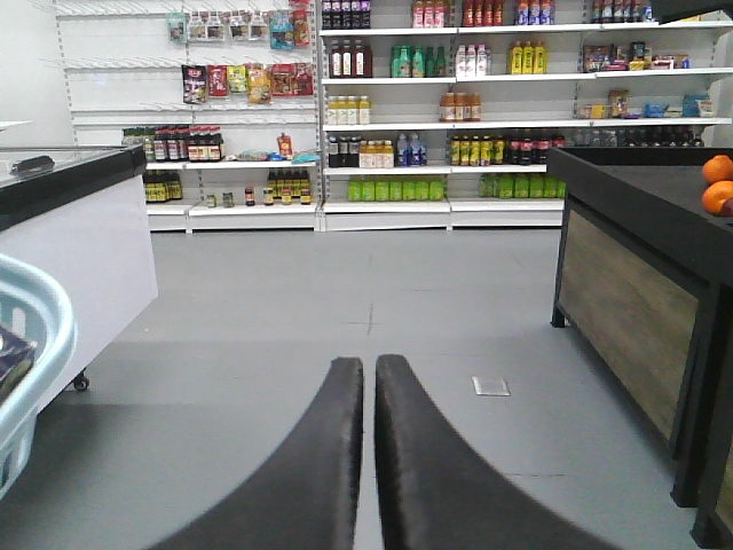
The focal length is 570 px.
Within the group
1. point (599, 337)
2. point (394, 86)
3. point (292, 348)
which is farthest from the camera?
point (394, 86)

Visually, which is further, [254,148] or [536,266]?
[254,148]

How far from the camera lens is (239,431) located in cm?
173.3

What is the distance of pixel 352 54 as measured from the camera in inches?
144.94

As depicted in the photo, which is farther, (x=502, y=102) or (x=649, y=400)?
(x=502, y=102)

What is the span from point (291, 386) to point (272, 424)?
226mm

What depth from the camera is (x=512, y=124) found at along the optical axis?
12.475 ft

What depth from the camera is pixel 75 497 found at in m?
1.474

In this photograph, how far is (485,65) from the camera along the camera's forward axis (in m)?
3.732

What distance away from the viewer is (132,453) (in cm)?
164.5

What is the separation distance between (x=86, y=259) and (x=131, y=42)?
3.053 meters

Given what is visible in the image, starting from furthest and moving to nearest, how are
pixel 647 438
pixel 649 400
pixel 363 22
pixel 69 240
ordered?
1. pixel 363 22
2. pixel 647 438
3. pixel 649 400
4. pixel 69 240

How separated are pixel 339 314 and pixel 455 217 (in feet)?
5.230

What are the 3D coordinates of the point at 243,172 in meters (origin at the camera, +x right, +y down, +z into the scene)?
(-0.874, -0.616, 4.148)

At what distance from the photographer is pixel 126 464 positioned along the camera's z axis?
1595 mm

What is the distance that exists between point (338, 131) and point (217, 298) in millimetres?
1737

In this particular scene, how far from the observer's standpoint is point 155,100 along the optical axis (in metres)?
4.104

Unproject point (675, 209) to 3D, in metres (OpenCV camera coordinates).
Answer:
(0.681, -0.103, 1.240)

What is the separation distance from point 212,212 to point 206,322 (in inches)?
61.91

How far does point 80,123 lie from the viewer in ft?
13.661

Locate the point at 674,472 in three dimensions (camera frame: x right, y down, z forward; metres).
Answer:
(0.831, 0.578, 1.519)

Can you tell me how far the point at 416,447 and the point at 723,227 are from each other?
1196 mm

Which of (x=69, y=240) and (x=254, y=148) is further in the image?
(x=254, y=148)
